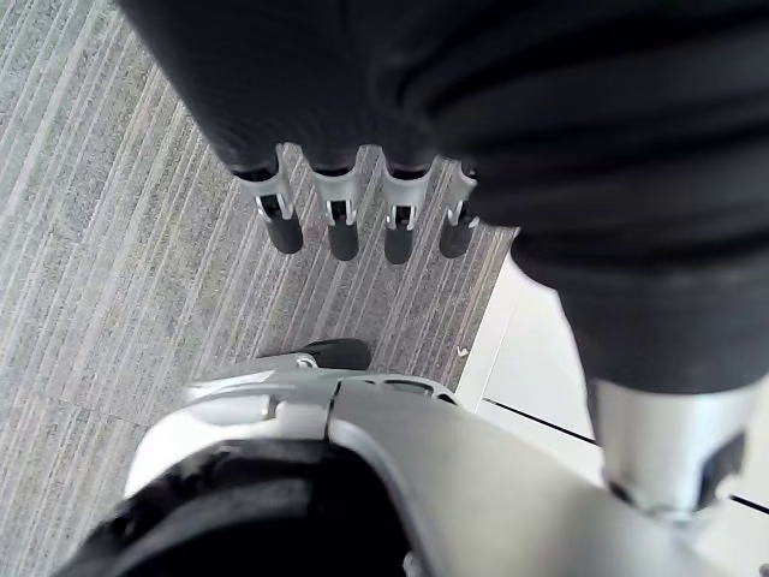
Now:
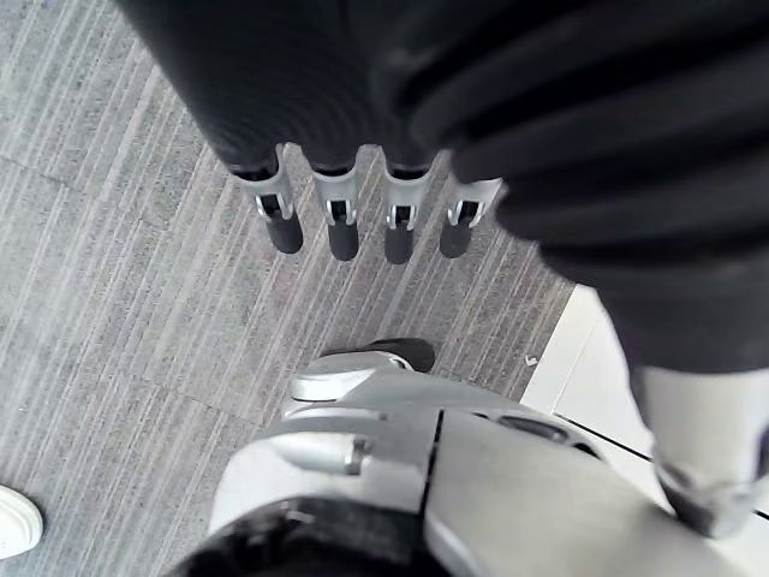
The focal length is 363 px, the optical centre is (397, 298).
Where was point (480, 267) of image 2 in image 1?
[407, 265]
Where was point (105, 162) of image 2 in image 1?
[10, 175]
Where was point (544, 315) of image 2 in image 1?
[471, 308]
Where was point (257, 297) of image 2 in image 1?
[183, 306]
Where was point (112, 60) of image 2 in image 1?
[15, 72]
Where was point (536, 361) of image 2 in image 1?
[467, 351]
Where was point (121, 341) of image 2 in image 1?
[35, 363]
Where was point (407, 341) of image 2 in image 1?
[342, 342]
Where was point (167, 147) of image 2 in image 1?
[77, 157]
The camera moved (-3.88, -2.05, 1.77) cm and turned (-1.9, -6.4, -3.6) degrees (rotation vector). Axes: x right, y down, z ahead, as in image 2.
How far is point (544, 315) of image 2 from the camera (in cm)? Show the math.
Match in image 1: (471, 308)
Lens distortion: small
Without the rotation = (471, 308) rotated by (1.9, 6.4, 3.6) degrees = (514, 302)
Parallax in x = 514 - 544 = -30 px
Pixels from centre = 514 - 397 = 117 px
Depth = (focal length × move right - pixels from centre × move ahead) / parallax = (363 × (-3.88) - 117 × 1.77) / (-30) = (-1408.44 - 207.09) / (-30) = -1615.53 / (-30) = 53.9 cm
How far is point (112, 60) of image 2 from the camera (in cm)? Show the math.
Match in image 1: (15, 72)
Lens distortion: too large to triangulate
Estimated depth ≈ 45.2 cm
